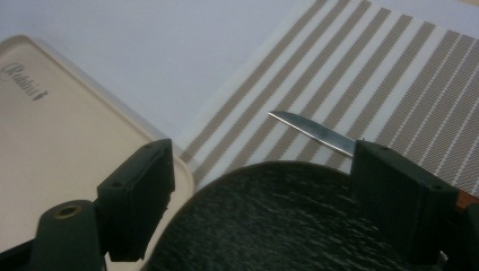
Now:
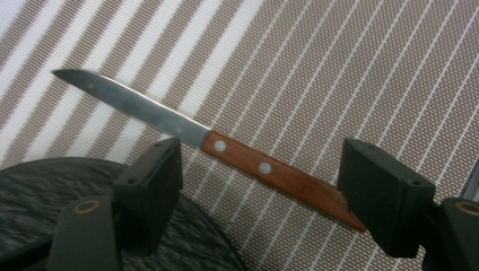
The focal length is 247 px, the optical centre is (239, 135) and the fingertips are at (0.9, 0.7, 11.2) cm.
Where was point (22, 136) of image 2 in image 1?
[245, 150]
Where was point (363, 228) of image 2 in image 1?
out of view
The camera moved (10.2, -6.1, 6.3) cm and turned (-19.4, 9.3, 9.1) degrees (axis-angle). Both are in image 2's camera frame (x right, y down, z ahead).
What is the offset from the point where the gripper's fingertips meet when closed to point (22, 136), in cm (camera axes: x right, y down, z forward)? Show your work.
Match in image 1: (245, 150)
Lens distortion: small
Corrected for the turn = (245, 150) rotated by (19.4, -9.3, -9.1) degrees = (199, 67)
Disparity in x = 199 − 22 = 177 px
Pixels from centre = 199 − 239 = -40 px
Depth = (focal length × move right − pixels from centre × move ahead) ÷ disparity = (247 × 10.2 − (-40) × 6.3) ÷ 177 = (2519.4 − (-252)) ÷ 177 = 2771.4 ÷ 177 = 15.7 cm
Right of the camera ≈ -14.0 cm
Down from the camera ≈ 0.0 cm
From the fingertips = (right, down, depth) − fingertips = (-14.0, 0.0, 15.7) − (0.9, 0.7, 11.2) = (-14.9, -0.7, 4.5) cm
Between the fingers? no
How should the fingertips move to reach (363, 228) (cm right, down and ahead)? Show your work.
Match in image 1: out of view, so can't triangulate
Estimated depth ≈ 13.4 cm
Right of the camera = (x − centre x) × depth ÷ focal length = (363 − 239) × 13.4 ÷ 247 = 6.7 cm
Down from the camera = (y − centre y) × depth ÷ focal length = (228 − 135) × 13.4 ÷ 247 = 5.0 cm
From the fingertips = (right, down, depth) − fingertips = (6.7, 5.0, 13.4) − (0.9, 0.7, 11.2) = (5.8, 4.3, 2.2) cm
Between the fingers? no
